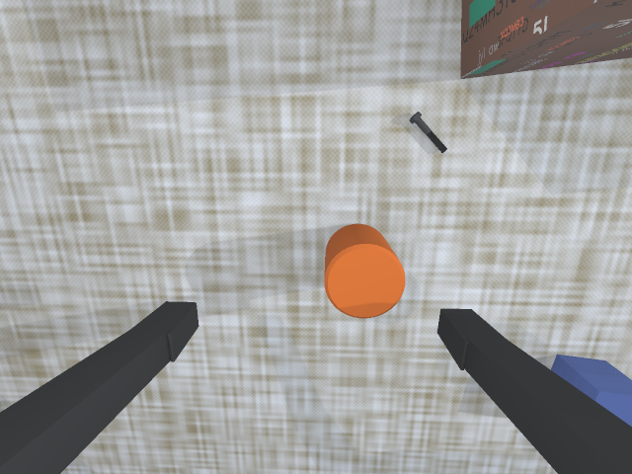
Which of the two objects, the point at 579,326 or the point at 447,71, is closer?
the point at 447,71

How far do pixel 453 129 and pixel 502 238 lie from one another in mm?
57

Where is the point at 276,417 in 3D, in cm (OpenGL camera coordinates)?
(-2.4, -10.7, -17.8)

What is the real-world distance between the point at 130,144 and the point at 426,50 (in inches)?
5.40

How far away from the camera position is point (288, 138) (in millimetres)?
136

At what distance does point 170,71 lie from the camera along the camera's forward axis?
0.429 feet

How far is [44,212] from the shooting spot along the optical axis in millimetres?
150

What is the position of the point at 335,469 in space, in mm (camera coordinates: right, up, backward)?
(12, -145, -187)

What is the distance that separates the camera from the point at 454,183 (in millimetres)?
138

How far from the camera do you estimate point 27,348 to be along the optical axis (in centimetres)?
17.2

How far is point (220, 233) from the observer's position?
0.490 ft

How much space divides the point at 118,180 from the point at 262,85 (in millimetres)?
82

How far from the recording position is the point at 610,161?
133 mm

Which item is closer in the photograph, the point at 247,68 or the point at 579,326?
the point at 247,68

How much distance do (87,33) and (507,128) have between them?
0.185 meters

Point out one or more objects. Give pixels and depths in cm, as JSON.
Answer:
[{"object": "cylinder", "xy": [362, 272], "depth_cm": 11.3}, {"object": "bolt", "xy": [428, 131], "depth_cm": 12.9}, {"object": "block", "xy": [597, 383], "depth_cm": 14.0}]

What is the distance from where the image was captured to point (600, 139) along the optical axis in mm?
131

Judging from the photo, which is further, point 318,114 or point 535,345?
point 535,345
